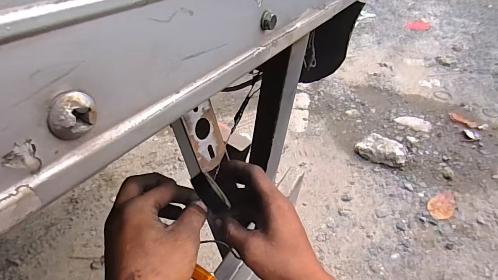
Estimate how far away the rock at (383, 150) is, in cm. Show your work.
Edges: (356, 142), (406, 160)
Real span ≈ 21.9 cm
Apparent span = √((406 − 356)² + (160 − 142)²) = 53 px
Focal length ≈ 320 px
Depth = focal length × real span ÷ apparent span = 320 × 21.9 ÷ 53 = 132.2 cm
